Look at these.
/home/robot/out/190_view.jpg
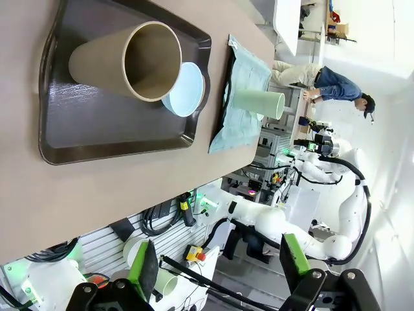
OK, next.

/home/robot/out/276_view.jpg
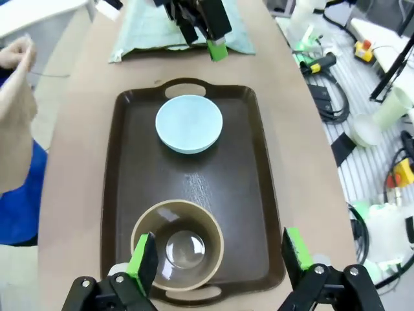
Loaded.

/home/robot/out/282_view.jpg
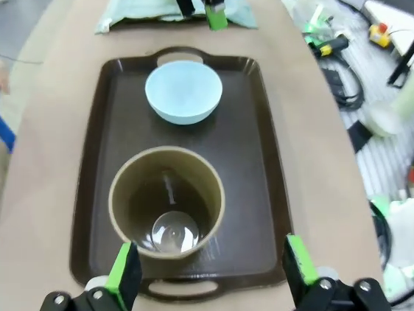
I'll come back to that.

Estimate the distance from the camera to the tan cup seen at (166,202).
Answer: About 0.31 metres.
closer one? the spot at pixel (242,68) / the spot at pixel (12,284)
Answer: The spot at pixel (12,284).
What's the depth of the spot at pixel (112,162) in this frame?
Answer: About 0.38 metres.
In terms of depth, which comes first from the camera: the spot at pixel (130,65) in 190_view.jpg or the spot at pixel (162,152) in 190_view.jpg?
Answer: The spot at pixel (130,65) in 190_view.jpg.
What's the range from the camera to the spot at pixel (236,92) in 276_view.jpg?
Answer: About 0.48 metres.
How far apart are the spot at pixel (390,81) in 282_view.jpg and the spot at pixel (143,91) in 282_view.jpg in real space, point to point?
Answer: About 0.67 metres.
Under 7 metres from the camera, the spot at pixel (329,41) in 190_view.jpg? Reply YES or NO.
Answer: YES.
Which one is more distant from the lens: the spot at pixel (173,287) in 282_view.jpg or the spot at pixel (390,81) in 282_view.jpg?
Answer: The spot at pixel (390,81) in 282_view.jpg.
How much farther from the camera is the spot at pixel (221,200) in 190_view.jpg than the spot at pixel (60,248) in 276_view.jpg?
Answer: 0.72 metres.
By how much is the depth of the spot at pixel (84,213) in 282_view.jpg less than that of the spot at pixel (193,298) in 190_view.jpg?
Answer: 0.91 metres.
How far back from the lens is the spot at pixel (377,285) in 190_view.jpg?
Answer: About 2.58 metres.
